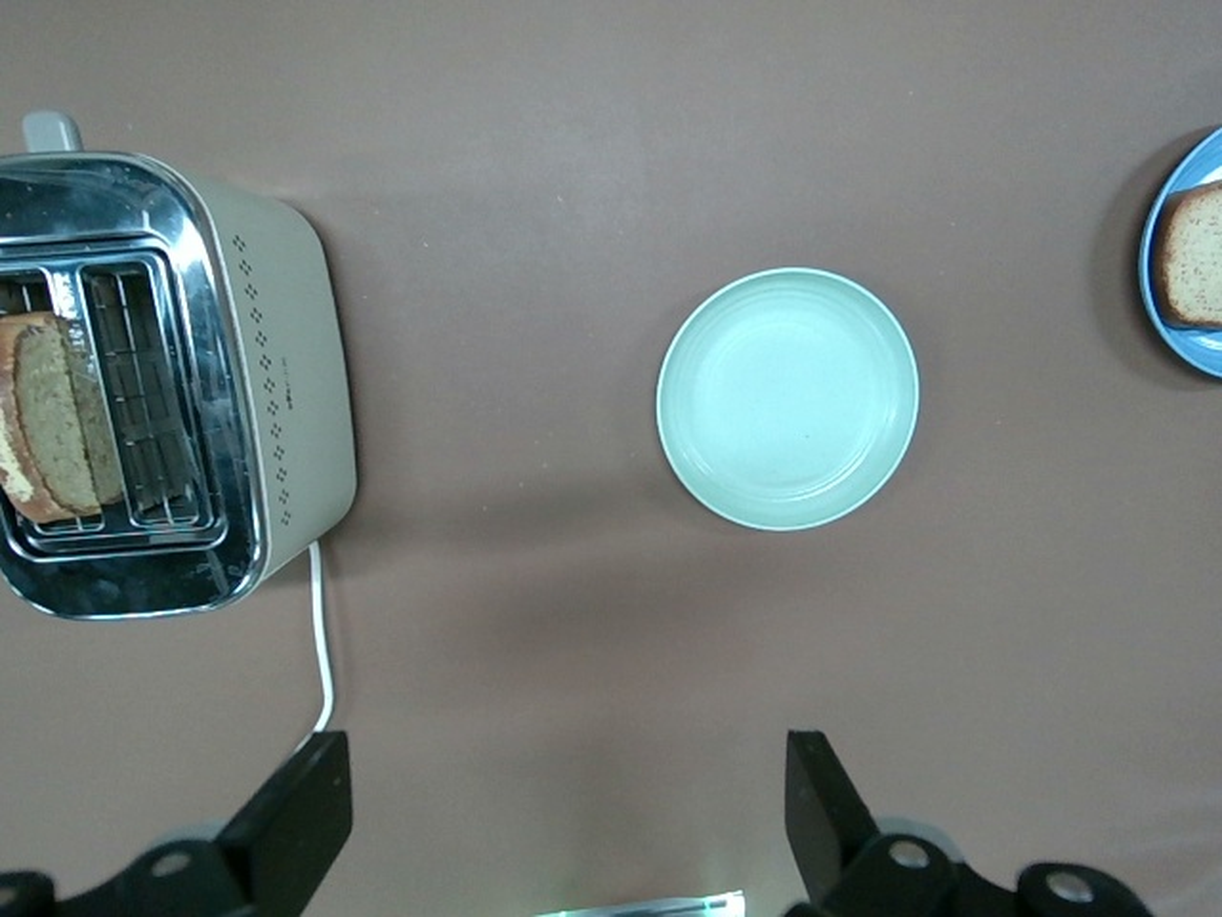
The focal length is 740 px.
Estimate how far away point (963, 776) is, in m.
0.653
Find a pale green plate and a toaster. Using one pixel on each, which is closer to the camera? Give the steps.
Pale green plate: pixel (787, 400), depth ≈ 57.6 cm
Toaster: pixel (289, 383), depth ≈ 45.1 cm
Comparison: 45.1 < 57.6
Answer: toaster
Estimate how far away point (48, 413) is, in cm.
36.4
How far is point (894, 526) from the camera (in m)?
0.604
